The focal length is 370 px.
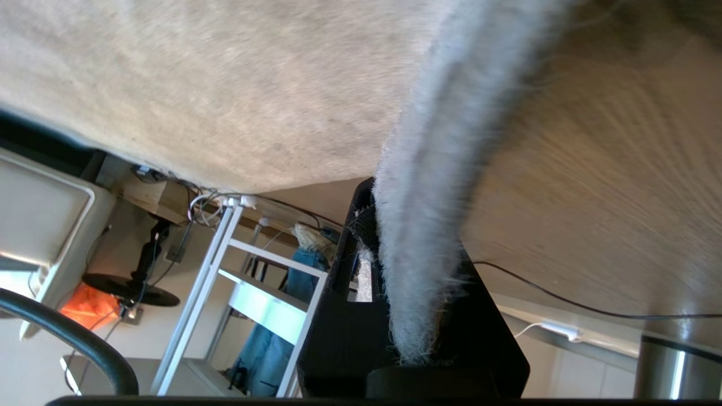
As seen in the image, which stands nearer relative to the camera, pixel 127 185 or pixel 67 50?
pixel 67 50

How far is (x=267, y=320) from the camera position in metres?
1.49

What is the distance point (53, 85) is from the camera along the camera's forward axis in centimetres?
63.0

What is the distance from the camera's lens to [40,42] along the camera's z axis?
438 mm

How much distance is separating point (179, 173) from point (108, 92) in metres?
0.78

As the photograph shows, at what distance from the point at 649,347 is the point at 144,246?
2.09 m

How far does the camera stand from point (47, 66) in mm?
530

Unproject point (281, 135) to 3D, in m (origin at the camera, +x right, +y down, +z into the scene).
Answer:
(-0.104, -0.088, 0.459)

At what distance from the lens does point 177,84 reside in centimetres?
41.5

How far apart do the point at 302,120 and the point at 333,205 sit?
51.4 cm

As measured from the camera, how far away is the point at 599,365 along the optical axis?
260.2 centimetres

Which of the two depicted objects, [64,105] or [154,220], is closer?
[64,105]

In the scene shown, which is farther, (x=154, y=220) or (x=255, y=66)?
(x=154, y=220)

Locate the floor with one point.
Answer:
[598,168]

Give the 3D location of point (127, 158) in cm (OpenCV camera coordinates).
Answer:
(-87.2, -17.7, 134.0)

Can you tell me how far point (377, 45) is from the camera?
0.734ft

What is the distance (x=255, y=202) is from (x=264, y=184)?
1.157 feet

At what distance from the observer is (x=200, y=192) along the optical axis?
4.849 feet
